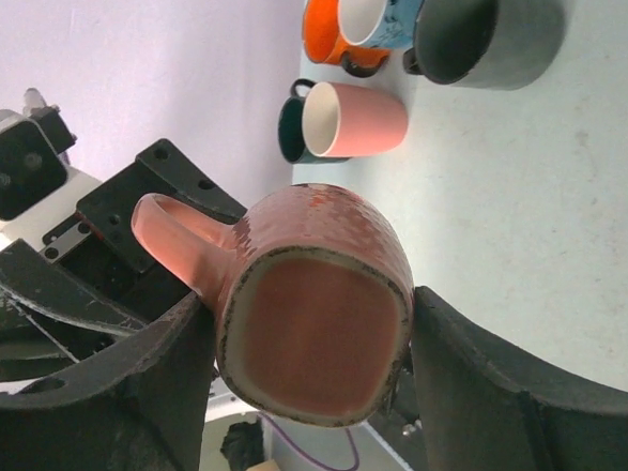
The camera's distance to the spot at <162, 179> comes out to 0.240 m.
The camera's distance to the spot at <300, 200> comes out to 0.141 m.
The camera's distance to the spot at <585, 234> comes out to 0.367 m.
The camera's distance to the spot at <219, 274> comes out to 0.124 m.
